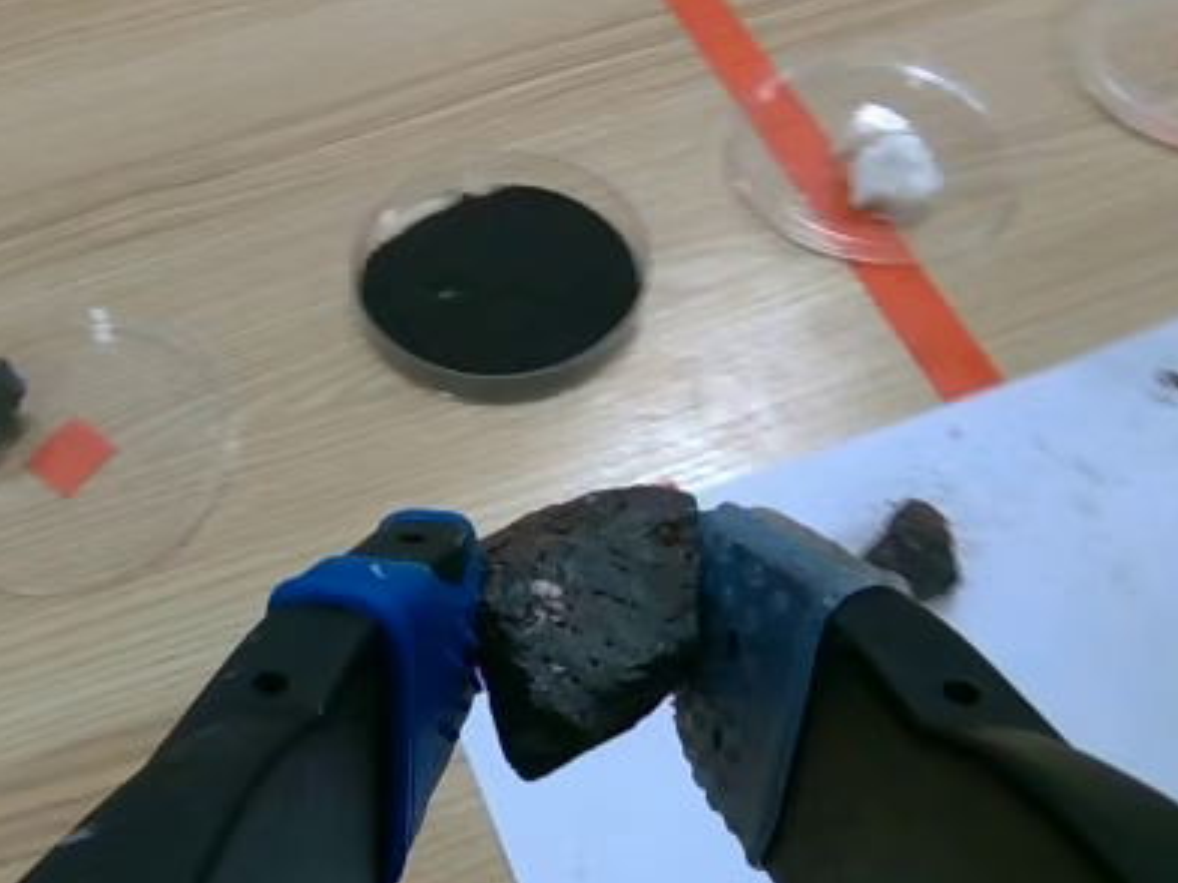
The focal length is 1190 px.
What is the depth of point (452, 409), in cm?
33.2
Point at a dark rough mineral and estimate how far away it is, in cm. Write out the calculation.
Pixel: (587, 623)
Opposite edges: (589, 497), (589, 746)
Apparent size = 746 - 497 = 249 px
Real size ≈ 2.9 cm
Distance from the camera = focal length * real size / apparent size = 1190 * 2.9 / 249 = 13.9 cm
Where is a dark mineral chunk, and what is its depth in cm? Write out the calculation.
Pixel: (915, 548)
Opposite edges: (888, 524), (960, 579)
Apparent size = sqrt((960 - 888)^2 + (579 - 524)^2) = 91 px
Real size ≈ 2.3 cm
Distance from the camera = focal length * real size / apparent size = 1190 * 2.3 / 91 = 30.1 cm
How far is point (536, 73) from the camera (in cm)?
39.7
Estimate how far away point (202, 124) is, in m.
0.390
